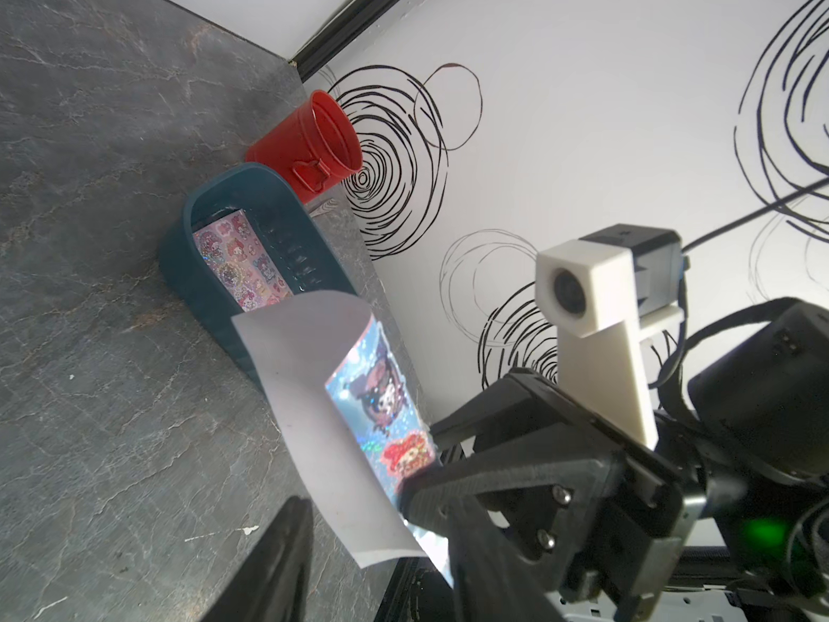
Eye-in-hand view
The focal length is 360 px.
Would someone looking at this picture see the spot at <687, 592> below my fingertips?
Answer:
Yes.
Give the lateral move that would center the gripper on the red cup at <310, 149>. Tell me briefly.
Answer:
About 7.7 centimeters to the left.
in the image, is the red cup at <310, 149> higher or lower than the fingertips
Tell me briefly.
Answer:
In the image, the red cup at <310, 149> appears higher than the fingertips.
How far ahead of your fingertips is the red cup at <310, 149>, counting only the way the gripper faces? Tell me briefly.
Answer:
Looks like 37.1 centimeters.
